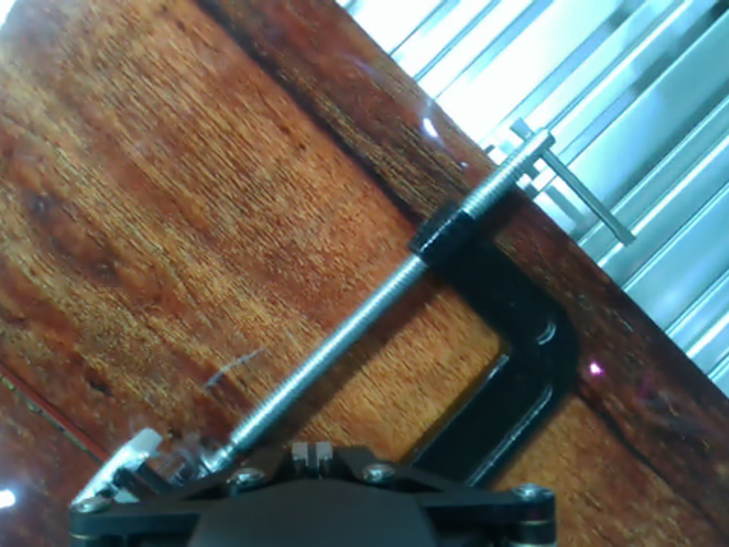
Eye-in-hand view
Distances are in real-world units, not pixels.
[INFO] range point (422, 52) to point (652, 172): 16.4 cm.
[INFO] viewer distance to point (605, 385): 43.9 cm.
[INFO] point (422, 52) z-depth: 43.3 cm.
[INFO] point (38, 23) z-depth: 41.1 cm.
[INFO] point (512, 246) z distance from camera: 43.4 cm.
